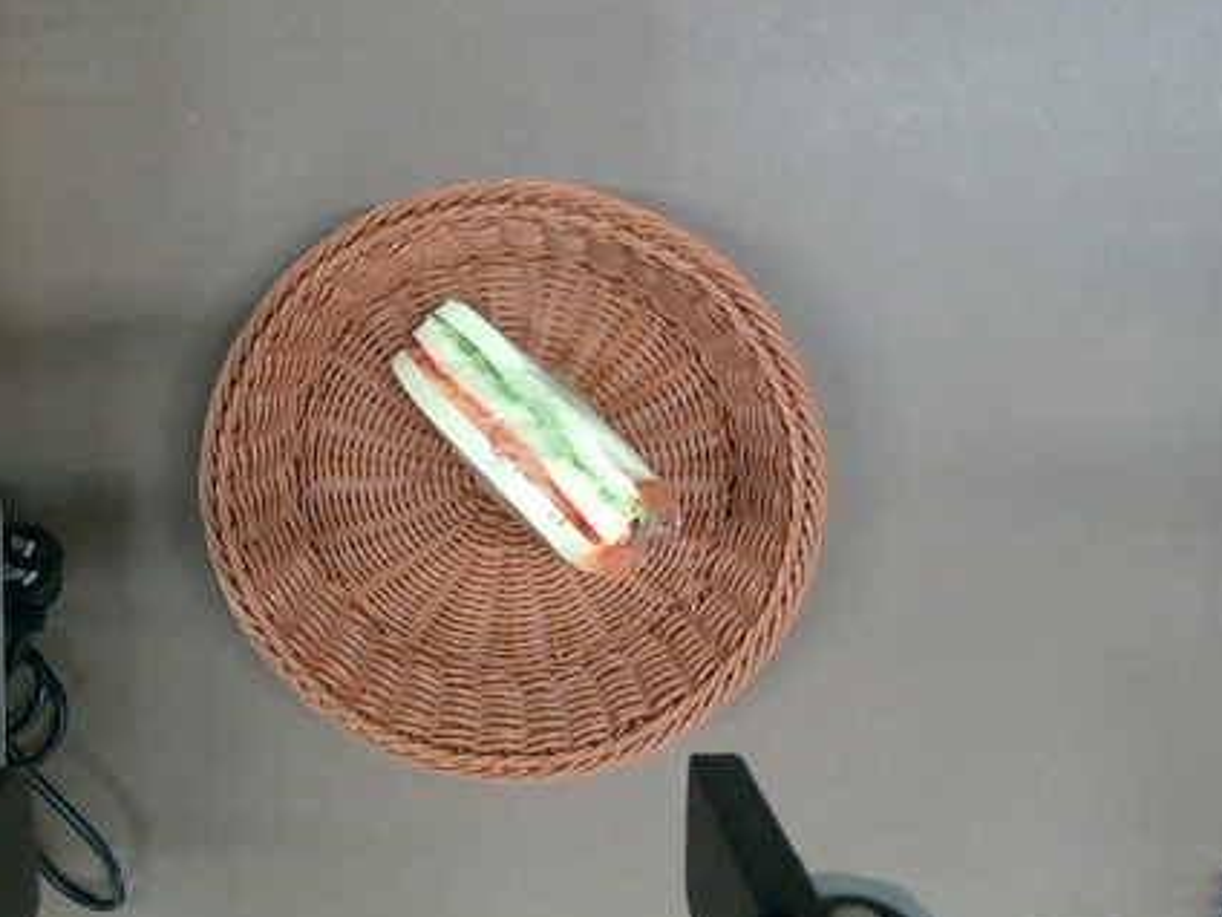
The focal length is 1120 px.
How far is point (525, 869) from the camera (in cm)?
62.9
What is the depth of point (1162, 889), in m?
0.619
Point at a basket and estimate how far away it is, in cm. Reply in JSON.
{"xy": [393, 592], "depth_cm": 58.1}
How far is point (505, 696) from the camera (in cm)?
58.1
